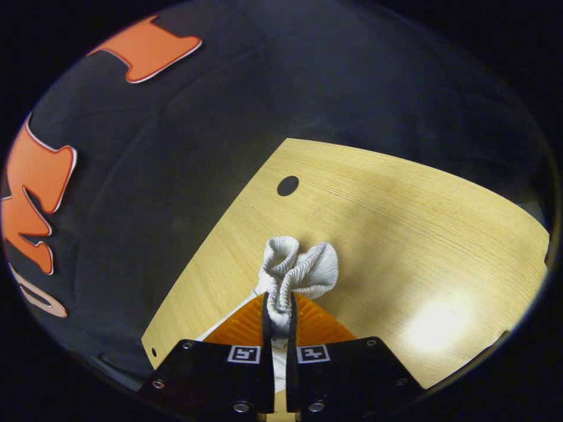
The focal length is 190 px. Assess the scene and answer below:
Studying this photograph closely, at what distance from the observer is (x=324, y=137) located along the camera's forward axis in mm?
541

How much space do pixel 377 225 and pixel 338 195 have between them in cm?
8.5

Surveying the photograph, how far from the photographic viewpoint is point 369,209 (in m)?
0.231

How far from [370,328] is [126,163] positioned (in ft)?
1.702

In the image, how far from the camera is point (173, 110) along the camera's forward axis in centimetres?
29.5

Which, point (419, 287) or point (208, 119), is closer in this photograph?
point (419, 287)

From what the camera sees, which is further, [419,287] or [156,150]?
[156,150]

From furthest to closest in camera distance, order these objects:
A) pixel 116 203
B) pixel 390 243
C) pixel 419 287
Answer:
pixel 116 203 → pixel 390 243 → pixel 419 287

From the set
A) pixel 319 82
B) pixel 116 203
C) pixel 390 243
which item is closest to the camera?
pixel 390 243

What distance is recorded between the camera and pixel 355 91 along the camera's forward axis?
40.0cm

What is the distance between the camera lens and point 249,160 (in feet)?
1.642

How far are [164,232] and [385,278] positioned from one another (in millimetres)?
513

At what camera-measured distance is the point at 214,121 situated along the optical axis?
1.225ft

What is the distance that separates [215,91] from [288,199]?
0.329 metres

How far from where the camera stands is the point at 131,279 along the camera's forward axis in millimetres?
408

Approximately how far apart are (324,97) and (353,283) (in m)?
0.523

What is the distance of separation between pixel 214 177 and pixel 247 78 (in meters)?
0.310

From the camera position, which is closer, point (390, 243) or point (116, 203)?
point (390, 243)

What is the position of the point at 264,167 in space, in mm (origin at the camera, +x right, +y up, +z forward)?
(-44, 125, 467)

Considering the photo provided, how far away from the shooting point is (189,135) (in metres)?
0.355

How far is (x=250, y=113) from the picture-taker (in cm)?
41.7

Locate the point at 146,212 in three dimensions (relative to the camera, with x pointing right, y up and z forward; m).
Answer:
(-0.333, -0.002, 0.378)

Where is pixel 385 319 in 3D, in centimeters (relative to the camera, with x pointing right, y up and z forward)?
(11.1, -12.8, 14.3)
